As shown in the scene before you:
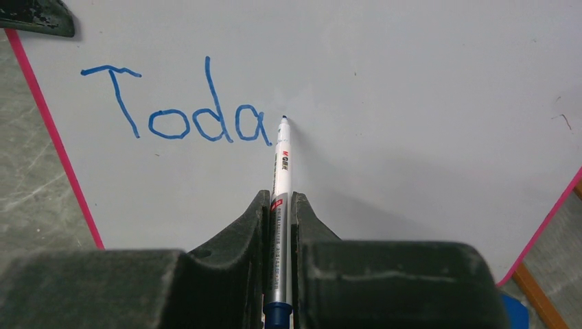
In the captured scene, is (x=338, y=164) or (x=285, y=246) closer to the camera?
(x=285, y=246)

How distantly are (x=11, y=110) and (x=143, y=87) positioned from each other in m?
0.320

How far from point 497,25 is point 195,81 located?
0.198m

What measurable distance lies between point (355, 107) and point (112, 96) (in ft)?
0.547

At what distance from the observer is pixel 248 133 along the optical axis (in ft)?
0.715

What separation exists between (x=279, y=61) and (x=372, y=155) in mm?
101

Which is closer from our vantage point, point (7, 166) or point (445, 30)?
point (445, 30)

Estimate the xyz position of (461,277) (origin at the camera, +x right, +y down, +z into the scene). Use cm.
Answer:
(2.0, 1.4, 3.5)

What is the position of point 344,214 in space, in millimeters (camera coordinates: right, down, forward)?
(42, 45, 262)

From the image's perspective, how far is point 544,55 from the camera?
20.0 centimetres

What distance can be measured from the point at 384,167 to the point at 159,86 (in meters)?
0.177

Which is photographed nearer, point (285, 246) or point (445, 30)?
point (285, 246)

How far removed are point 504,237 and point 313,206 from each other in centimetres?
20.0

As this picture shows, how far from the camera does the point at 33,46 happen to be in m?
0.180

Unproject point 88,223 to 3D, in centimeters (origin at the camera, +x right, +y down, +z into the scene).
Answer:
(-17.9, 5.2, 25.4)

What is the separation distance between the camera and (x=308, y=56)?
192mm

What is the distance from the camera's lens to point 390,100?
0.211 m

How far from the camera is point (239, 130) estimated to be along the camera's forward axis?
21.6cm

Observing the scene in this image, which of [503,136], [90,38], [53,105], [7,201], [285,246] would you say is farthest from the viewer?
[7,201]

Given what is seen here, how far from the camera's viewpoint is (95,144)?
0.712 ft

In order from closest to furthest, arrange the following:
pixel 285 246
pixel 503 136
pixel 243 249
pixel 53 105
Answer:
pixel 243 249 → pixel 285 246 → pixel 53 105 → pixel 503 136

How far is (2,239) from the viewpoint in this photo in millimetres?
323

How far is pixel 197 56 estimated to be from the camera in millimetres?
189
